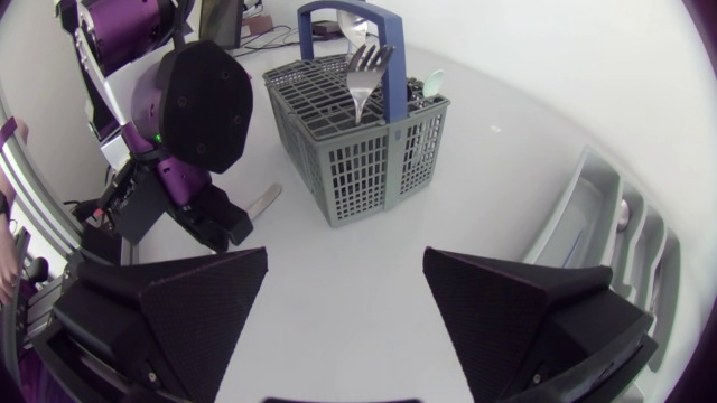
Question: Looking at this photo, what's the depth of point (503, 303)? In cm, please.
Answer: around 5 centimetres

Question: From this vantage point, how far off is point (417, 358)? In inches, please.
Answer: around 7 inches

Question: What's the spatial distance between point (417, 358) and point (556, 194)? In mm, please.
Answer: around 307 millimetres

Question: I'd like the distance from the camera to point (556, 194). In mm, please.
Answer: around 287 millimetres

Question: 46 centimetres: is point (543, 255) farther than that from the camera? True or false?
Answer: false

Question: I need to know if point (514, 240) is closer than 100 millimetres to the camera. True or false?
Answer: false

